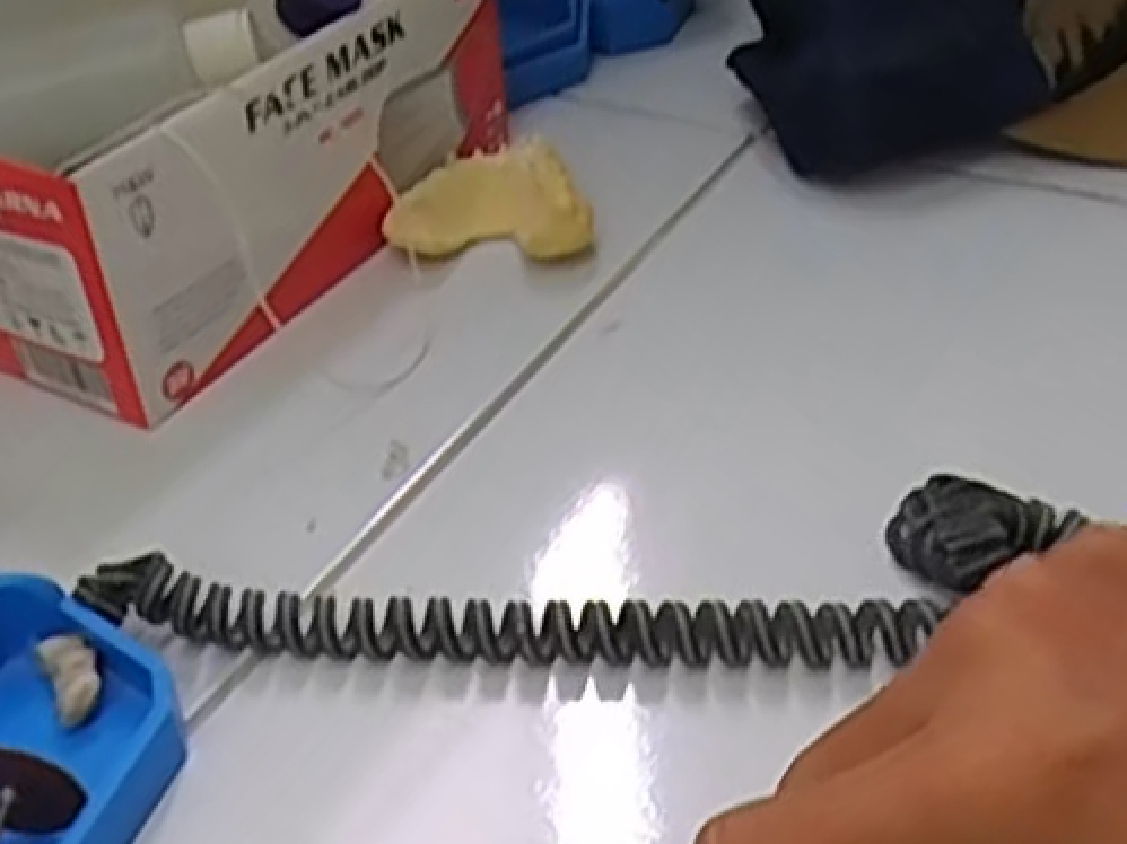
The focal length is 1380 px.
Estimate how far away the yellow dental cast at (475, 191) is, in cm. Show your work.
Opposite edges: (382, 220), (595, 222)
Physical span ≈ 7.3 cm
Span in pixels = sqrt((595 - 382)^2 + (222 - 220)^2) = 213 px
Distance = focal length * physical span / span in pixels = 1380 * 7.3 / 213 = 47.3 cm
